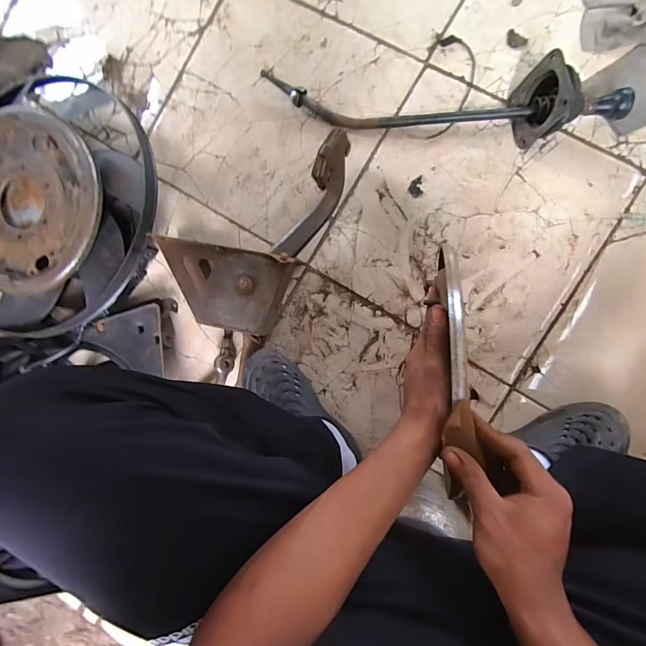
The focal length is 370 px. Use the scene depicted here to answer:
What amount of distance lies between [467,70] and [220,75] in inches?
16.40

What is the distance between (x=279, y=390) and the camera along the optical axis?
0.601 m

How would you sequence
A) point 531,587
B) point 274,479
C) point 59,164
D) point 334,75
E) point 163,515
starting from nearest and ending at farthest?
point 531,587 → point 163,515 → point 274,479 → point 59,164 → point 334,75

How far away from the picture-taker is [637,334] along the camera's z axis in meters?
0.575

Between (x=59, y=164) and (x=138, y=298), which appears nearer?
(x=59, y=164)

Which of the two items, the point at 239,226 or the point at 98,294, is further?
the point at 239,226

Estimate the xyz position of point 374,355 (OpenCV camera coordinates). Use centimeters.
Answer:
(8.9, 5.6, 64.0)

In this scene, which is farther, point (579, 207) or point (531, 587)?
point (579, 207)

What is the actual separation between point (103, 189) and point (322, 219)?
33.9cm

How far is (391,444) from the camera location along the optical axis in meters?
0.337

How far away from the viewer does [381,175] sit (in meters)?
0.629

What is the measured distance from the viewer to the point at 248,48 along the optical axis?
2.090 ft

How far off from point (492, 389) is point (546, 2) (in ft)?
2.030

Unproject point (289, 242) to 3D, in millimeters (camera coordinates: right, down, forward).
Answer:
(-54, -130, 594)

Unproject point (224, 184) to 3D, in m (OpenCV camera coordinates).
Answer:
(-0.177, -0.250, 0.665)

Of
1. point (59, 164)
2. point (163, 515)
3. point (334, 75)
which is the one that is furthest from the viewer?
point (334, 75)

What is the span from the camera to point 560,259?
59.2cm

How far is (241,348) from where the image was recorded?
66.9cm

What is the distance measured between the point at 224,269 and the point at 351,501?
0.410m

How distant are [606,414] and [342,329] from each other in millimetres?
418

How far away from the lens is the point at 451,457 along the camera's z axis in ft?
1.085

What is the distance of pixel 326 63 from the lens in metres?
0.629

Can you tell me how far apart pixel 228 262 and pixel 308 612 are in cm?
46.4
